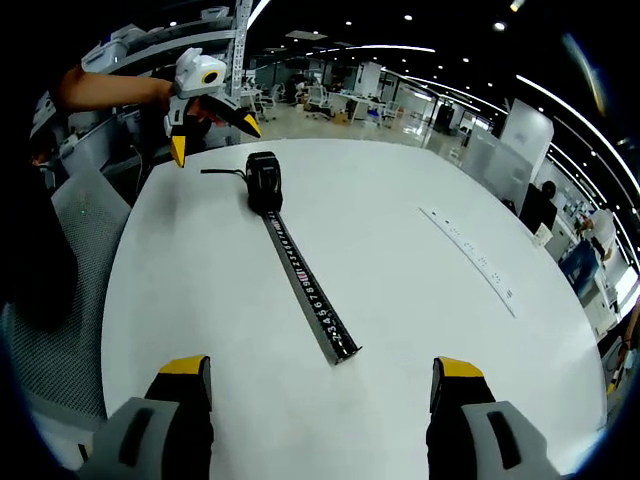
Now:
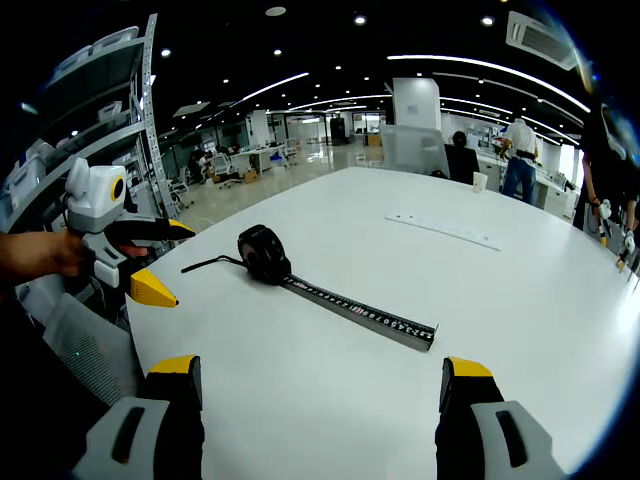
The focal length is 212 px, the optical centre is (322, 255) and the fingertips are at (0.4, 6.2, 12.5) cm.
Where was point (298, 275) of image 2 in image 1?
[283, 216]
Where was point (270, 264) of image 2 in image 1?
[259, 191]
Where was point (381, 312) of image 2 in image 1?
[321, 292]
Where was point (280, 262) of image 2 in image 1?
[272, 194]
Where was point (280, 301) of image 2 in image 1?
[250, 229]
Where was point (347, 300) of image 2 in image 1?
[302, 261]
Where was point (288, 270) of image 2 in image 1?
[278, 206]
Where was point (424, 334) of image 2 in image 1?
[343, 345]
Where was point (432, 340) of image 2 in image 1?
[347, 358]
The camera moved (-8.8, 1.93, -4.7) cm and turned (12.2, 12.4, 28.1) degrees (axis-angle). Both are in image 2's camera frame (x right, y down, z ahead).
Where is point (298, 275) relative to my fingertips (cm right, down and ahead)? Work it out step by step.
Match in image 1: (283, 216)
Lens distortion: small
With the camera's turn undone = (283, 216) rotated by (-12.2, -12.4, -28.1) degrees = (231, 295)
Shift in x = 231 − 298 = -67 px
Pixels from centre = 231 − 322 = -91 px
Depth = (focal length × move right − pixels from centre × move ahead) / shift = (212 × (-8.8) − (-91) × (-4.7)) / (-67) = (-1865.6 − 427.7) / (-67) = -2293.3 / (-67) = 34.2 cm
Right of the camera = (x − centre x) × depth / focal length = (298 − 322) × 34.2 / 212 = -3.9 cm
Down from the camera = (y − centre y) × depth / focal length = (275 − 255) × 34.2 / 212 = 3.2 cm
Offset = (right, down, depth) − fingertips = (-3.9, 3.2, 34.2) − (0.4, 6.2, 12.5) = (-4.3, -3.0, 21.7) cm
Would the fingertips close on that exact spot? no
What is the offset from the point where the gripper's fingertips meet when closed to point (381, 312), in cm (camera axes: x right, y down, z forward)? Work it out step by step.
Match in image 1: (321, 292)
Lens distortion: small
With the camera's turn undone = (321, 292) rotated by (-12.2, -12.4, -28.1) degrees = (305, 348)
Shift in x = 305 − 381 = -76 px
Pixels from centre = 305 − 322 = -17 px
Depth = (focal length × move right − pixels from centre × move ahead) / shift = (212 × (-8.8) − (-17) × (-4.7)) / (-76) = (-1865.6 − 79.9) / (-76) = -1945.5 / (-76) = 25.6 cm
Right of the camera ≈ 7.6 cm
Down from the camera ≈ 7.3 cm
Offset = (right, down, depth) − fingertips = (7.6, 7.3, 25.6) − (0.4, 6.2, 12.5) = (7.2, 1.1, 13.1) cm
Would the fingertips close on that exact spot? no
